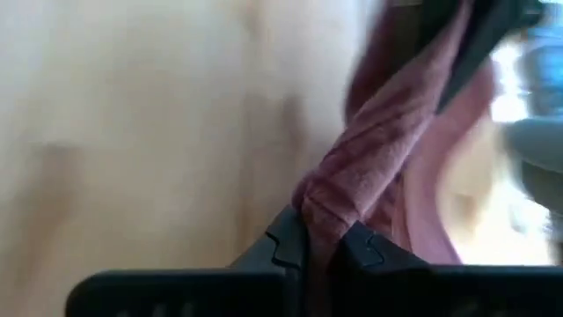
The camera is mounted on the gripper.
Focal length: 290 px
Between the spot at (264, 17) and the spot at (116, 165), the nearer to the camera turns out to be the spot at (116, 165).
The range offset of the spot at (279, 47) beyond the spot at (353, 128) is 3.3 inches.
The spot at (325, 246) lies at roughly 3.1 inches from the camera.
